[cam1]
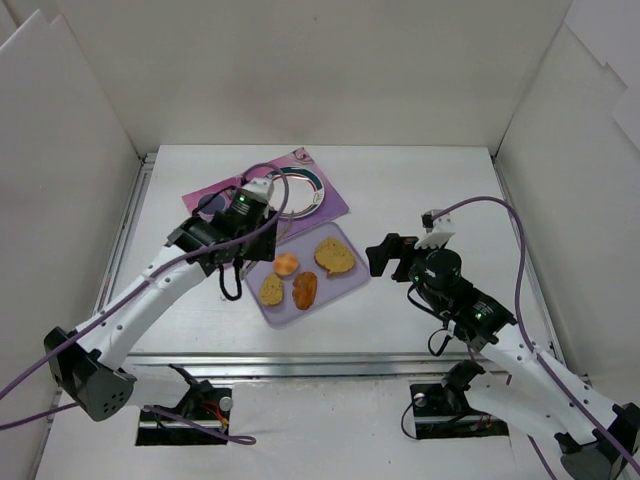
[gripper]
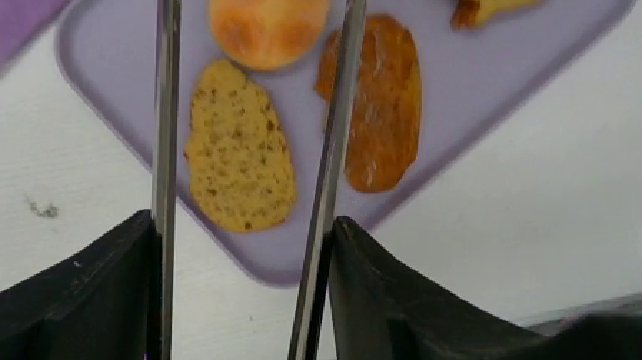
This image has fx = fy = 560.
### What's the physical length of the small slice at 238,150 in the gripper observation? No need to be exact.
0.10 m.

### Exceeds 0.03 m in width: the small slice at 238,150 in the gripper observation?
Yes.

